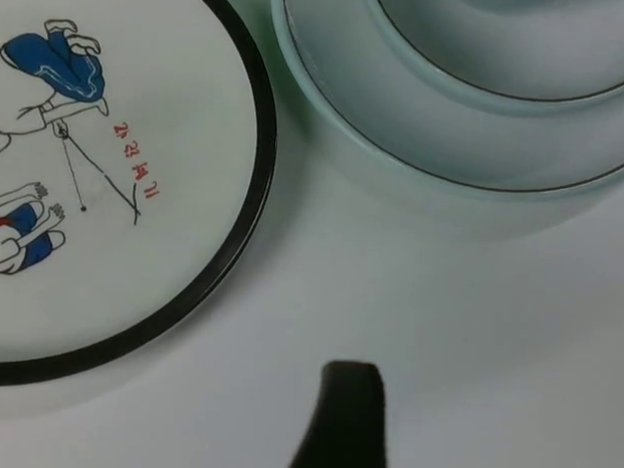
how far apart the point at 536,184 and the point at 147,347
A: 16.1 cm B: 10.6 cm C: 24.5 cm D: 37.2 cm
A: 16.1 cm
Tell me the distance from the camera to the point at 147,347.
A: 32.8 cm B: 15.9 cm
A: 32.8 cm
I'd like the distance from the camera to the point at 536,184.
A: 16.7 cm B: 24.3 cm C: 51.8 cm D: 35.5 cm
D: 35.5 cm
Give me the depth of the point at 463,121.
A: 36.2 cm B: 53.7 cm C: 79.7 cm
A: 36.2 cm
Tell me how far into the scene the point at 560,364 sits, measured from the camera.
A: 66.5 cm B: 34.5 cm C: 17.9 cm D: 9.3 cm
B: 34.5 cm
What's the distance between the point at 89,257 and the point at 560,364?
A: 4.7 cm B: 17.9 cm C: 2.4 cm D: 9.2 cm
B: 17.9 cm
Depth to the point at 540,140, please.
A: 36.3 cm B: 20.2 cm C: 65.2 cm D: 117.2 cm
A: 36.3 cm
